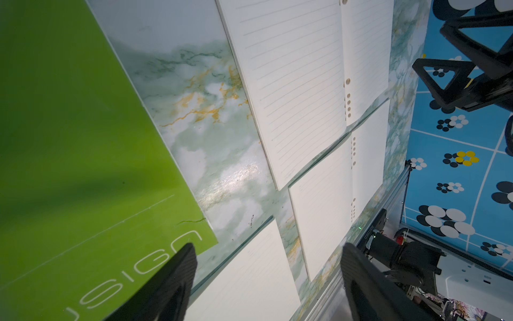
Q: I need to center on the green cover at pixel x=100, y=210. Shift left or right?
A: left
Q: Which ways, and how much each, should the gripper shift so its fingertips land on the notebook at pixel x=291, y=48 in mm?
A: 26 mm right, 92 mm up, 132 mm forward
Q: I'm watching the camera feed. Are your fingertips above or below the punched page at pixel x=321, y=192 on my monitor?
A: below
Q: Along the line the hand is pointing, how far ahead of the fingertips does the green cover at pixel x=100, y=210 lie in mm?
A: approximately 16 mm
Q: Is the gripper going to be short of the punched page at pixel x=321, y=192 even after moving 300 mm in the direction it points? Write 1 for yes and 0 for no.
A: 0
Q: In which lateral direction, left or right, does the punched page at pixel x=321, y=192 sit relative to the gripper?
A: right
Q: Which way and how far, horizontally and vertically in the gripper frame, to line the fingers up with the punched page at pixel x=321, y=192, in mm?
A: 87 mm right, 87 mm down
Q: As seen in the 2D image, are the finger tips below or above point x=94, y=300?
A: above
